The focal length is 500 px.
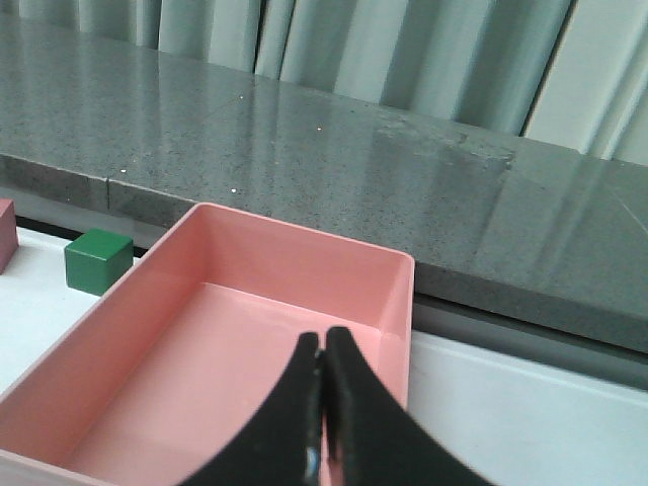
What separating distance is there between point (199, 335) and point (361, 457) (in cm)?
45.8

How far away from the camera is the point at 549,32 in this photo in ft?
3.266

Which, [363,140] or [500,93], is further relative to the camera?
[500,93]

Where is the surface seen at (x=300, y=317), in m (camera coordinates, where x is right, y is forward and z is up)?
(-0.023, 0.554, -0.096)

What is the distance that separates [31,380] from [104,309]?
7.8cm

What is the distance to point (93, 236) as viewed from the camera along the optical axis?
54.1 centimetres

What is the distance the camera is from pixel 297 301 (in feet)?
1.857

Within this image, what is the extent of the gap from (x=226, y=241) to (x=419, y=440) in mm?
489

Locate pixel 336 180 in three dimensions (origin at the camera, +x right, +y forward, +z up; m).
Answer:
(0.022, 0.683, 0.069)

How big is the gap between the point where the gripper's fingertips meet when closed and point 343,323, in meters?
0.450

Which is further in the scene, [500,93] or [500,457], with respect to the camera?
[500,93]

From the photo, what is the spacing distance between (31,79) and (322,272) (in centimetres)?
59.9

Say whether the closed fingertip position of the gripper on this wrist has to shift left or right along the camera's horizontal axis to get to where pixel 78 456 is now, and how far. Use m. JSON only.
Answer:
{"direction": "left", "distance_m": 0.180}

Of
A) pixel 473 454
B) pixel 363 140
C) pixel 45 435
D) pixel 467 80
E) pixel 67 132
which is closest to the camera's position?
pixel 45 435

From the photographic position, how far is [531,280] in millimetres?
542

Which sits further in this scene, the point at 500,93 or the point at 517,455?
the point at 500,93

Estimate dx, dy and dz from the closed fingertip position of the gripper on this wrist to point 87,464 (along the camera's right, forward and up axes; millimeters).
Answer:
(-172, 248, -137)

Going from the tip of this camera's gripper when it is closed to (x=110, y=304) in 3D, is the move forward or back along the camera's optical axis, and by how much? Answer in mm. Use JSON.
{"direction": "forward", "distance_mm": 270}

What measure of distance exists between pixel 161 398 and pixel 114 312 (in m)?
0.088

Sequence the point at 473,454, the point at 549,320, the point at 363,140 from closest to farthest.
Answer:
1. the point at 473,454
2. the point at 549,320
3. the point at 363,140

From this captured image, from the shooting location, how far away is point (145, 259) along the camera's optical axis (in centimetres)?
42.9

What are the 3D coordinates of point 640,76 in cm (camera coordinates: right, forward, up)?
(62.0, 97.5, 30.0)

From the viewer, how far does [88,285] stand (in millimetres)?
532

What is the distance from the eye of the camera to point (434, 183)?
2.448 feet

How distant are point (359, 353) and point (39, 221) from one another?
0.617m

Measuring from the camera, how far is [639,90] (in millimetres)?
983

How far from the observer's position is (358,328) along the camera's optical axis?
1.828ft
